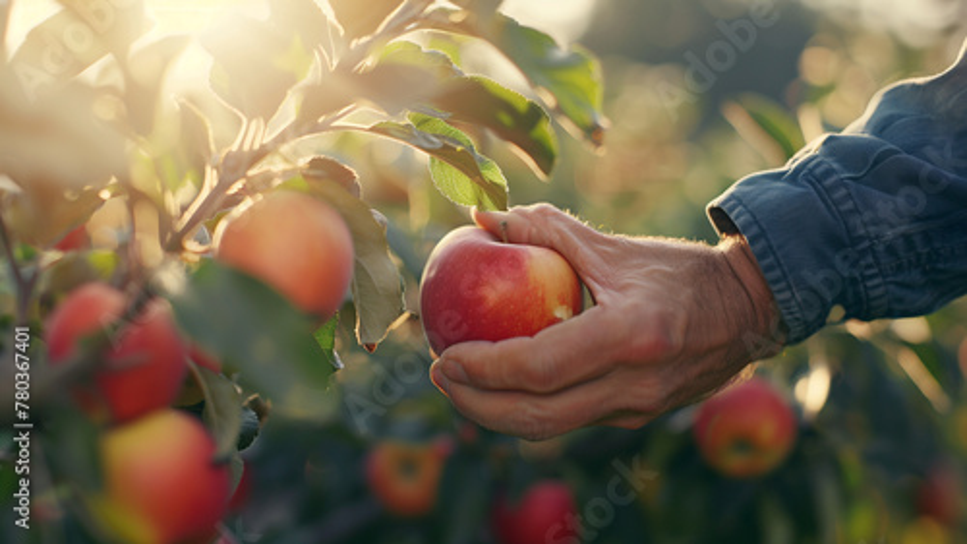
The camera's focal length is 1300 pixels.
Q: Measure longest side of the green leaf at (480,103). Answer in centimeters. No need to be exact.
A: close to 9 cm
Q: So how far away from us is the red apple in hand at (494,289) in this picture, in centimeters? No need to be exact.
A: About 63 cm from the camera.
Q: Give me the longest visible dimension of the red apple in hand at (494,289). Answer in centimeters. No need to be exact.
A: My estimate is 8 cm.
Q: Looking at this photo, what's the depth of the green leaf at (480,103), in centimeters? No need to be exact.
A: That's 57 cm.
